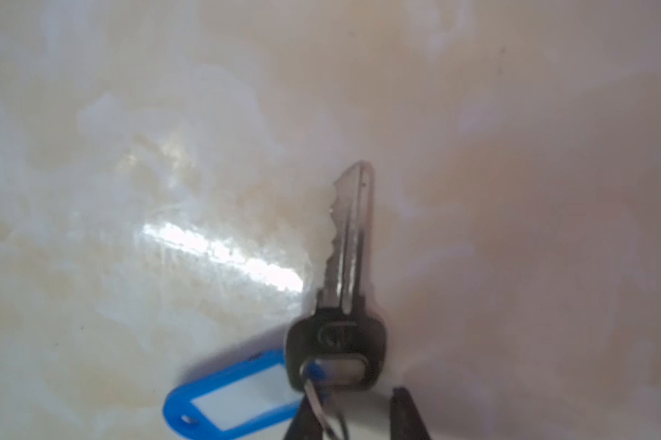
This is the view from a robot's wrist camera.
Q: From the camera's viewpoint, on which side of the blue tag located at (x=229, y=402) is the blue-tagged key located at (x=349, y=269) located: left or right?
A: Right
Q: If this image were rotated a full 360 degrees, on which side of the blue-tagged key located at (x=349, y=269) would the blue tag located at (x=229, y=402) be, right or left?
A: Left
